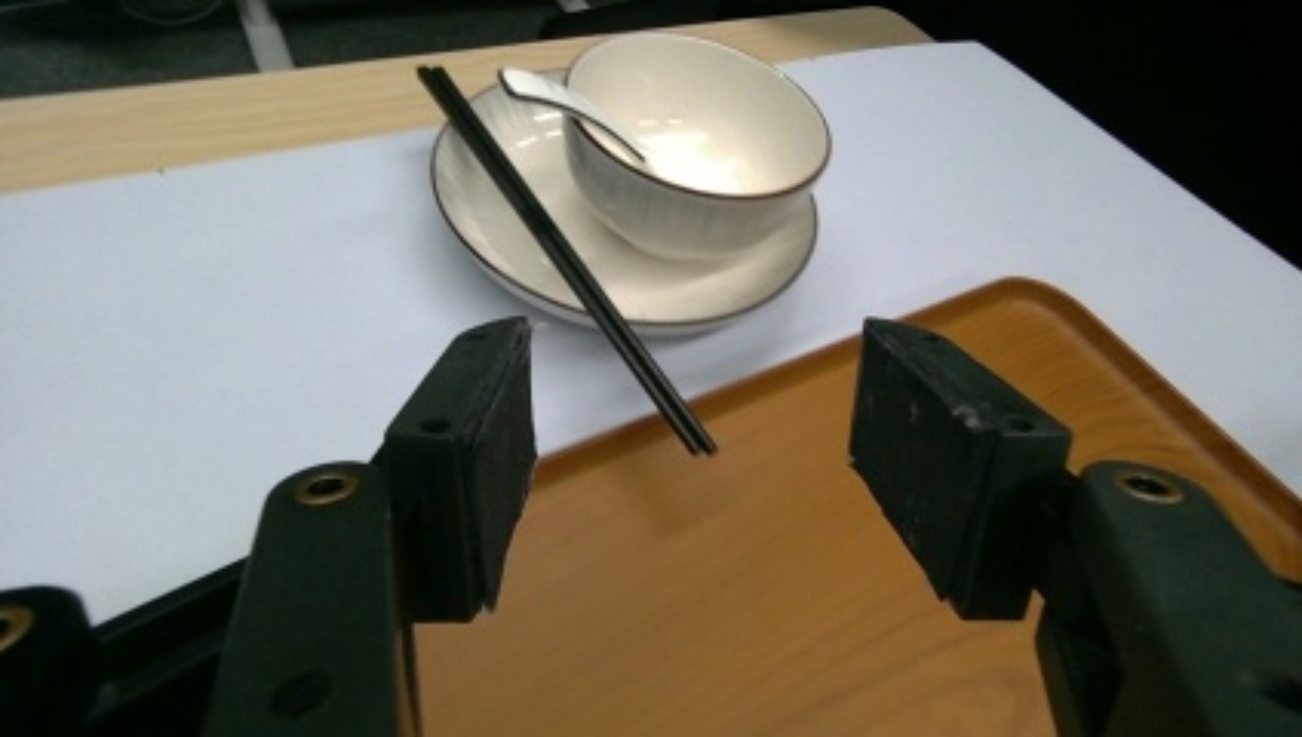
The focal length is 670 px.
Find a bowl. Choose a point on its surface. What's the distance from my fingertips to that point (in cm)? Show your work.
Where the fingertips would meet: at (710, 380), depth ≈ 11.2 cm
Bowl: at (726, 121), depth ≈ 31.8 cm
Ahead = object depth - fingertip depth = 31.8 - 11.2 = 20.6 cm
Right of the fingertips ≈ 2.6 cm
Down from the fingertips ≈ -12.0 cm
Total distance = √(ahead² + right² + down²) = √(20.6² + 2.6² + (-12.0)²) = 24.0 cm
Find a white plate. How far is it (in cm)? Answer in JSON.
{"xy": [677, 299], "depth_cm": 30.2}
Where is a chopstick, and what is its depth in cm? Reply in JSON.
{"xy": [440, 84], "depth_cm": 29.9}
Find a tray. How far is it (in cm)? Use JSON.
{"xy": [720, 606], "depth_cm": 22.3}
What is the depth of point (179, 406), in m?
0.23
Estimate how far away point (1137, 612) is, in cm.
5.7
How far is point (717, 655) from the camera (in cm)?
21.3
